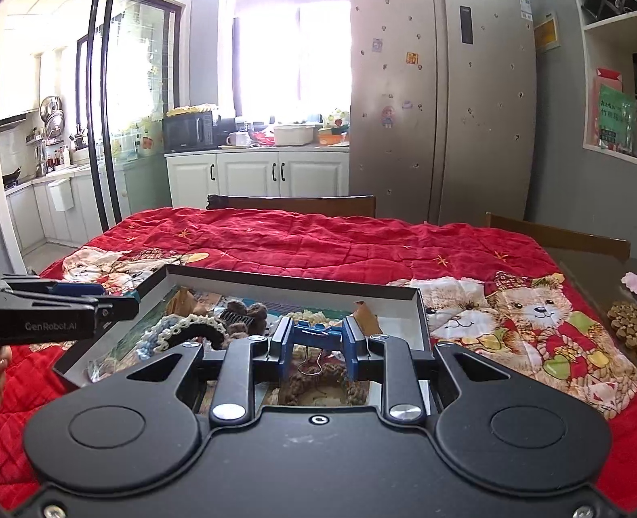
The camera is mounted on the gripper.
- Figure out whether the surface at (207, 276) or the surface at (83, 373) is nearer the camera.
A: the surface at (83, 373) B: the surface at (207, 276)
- A
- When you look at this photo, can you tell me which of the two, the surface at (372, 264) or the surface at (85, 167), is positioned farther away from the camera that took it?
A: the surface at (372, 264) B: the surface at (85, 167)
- B
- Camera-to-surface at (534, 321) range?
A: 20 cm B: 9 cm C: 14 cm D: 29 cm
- D
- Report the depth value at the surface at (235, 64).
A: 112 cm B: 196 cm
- B
